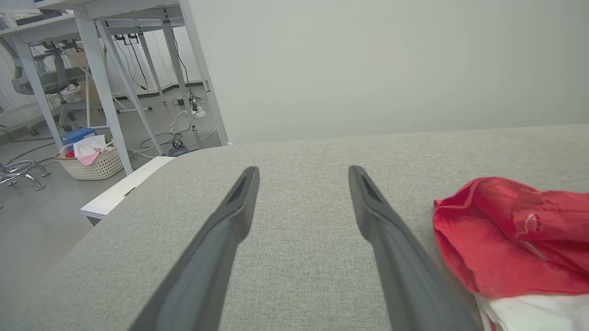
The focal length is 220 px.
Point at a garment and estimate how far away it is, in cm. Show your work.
Location: (512, 228)
Opposite edges: (511, 180), (511, 296)
Size in the image = 296 - 180 = 116 px
Real size ≈ 9.3 cm
Distance = focal length × real size / size in the image = 220 × 9.3 / 116 = 17.6 cm
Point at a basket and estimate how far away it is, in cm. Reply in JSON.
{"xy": [105, 167], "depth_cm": 117.5}
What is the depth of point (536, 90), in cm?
59.1
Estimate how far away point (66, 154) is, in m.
1.202
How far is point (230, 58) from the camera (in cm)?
64.1
